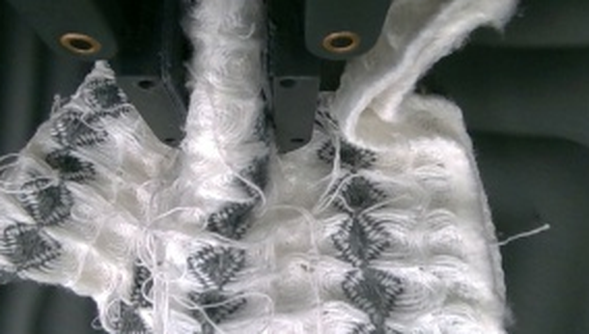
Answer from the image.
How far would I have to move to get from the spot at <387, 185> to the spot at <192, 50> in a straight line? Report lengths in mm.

Around 59 millimetres.

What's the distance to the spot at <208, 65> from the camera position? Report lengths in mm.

84 millimetres, roughly.

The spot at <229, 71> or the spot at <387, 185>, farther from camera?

The spot at <387, 185> is further away.

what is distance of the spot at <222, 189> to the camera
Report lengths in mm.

Its depth is about 93 millimetres.

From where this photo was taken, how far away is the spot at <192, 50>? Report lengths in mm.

Roughly 84 millimetres from the viewpoint.

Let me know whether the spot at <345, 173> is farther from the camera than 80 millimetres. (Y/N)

Y

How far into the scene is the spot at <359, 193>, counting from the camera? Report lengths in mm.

Approximately 113 millimetres.

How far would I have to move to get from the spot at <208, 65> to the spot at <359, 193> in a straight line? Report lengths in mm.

Straight line: 51 millimetres.

